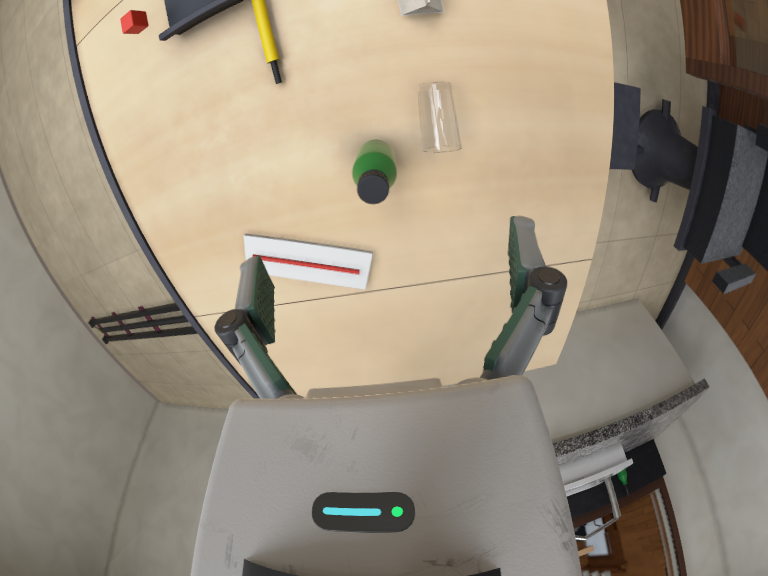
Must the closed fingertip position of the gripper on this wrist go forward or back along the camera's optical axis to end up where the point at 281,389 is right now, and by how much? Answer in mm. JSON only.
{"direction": "back", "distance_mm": 68}

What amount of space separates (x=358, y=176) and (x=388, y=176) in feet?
0.094

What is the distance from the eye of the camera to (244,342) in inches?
4.02

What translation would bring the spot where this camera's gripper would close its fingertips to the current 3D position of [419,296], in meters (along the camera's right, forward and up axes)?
(0.060, 0.330, -0.034)

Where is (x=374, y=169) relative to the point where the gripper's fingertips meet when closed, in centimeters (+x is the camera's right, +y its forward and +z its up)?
(-0.8, 8.7, 8.5)

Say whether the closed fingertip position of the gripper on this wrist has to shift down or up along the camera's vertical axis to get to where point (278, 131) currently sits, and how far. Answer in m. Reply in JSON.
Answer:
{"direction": "up", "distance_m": 0.178}

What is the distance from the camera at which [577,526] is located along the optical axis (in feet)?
3.558

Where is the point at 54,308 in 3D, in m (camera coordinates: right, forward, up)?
(-3.033, 1.424, -0.189)

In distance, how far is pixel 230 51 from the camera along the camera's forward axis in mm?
239

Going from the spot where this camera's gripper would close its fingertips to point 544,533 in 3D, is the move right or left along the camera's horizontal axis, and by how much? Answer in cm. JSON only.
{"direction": "right", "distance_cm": 2.7}

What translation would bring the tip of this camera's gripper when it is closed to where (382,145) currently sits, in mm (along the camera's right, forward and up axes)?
(-2, 141, 139)

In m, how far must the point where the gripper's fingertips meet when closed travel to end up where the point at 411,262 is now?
0.290

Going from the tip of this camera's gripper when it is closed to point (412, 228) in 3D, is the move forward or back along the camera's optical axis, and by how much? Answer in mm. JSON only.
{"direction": "forward", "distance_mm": 250}

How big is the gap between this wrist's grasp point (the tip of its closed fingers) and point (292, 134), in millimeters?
263

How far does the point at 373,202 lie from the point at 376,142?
0.110 meters

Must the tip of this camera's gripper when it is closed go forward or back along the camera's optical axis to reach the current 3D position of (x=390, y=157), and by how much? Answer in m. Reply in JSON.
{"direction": "forward", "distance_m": 0.115}

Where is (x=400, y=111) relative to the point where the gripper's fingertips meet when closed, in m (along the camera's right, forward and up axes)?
(0.020, 0.147, 0.191)

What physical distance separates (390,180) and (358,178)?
0.031 m

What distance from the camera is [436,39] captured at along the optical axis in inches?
9.65

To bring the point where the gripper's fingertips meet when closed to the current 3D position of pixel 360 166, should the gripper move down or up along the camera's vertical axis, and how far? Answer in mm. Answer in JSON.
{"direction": "up", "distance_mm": 96}
